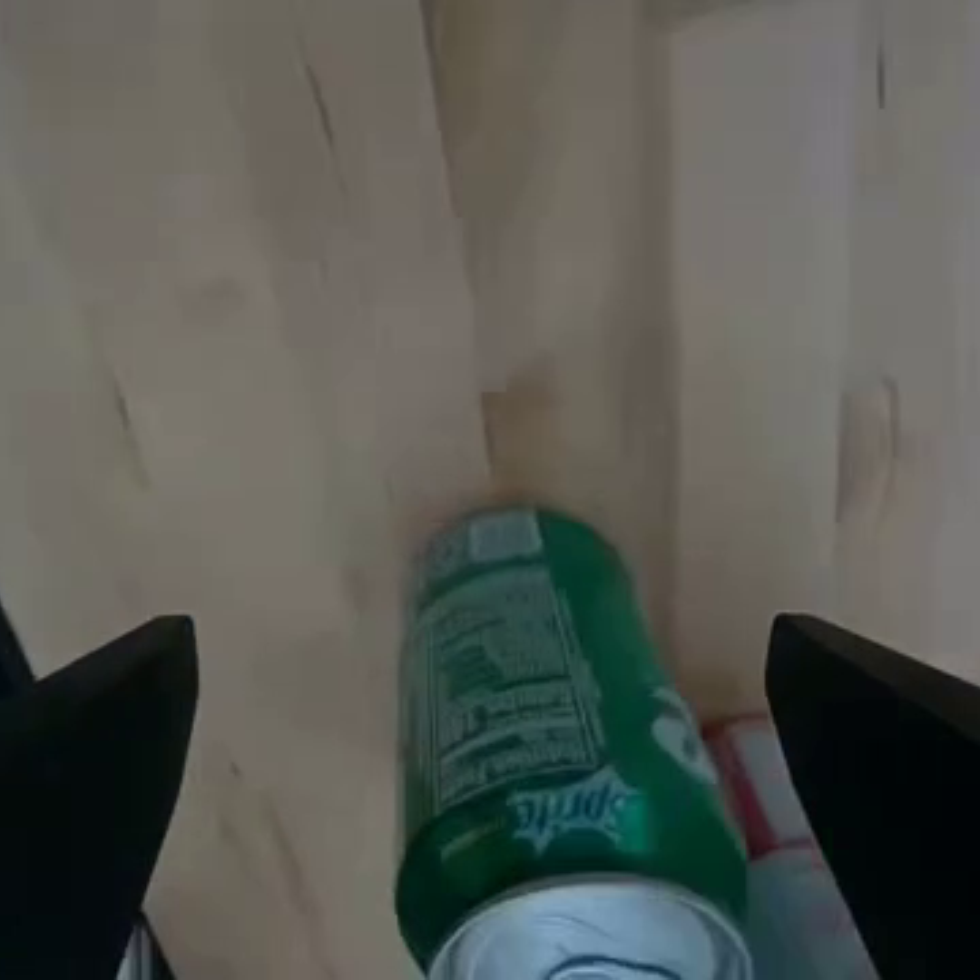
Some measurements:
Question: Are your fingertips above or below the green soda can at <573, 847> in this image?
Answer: above

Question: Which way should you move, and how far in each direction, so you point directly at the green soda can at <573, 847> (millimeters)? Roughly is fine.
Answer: right: 20 millimetres and down: 48 millimetres

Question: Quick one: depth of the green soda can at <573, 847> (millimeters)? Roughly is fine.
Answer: about 142 millimetres

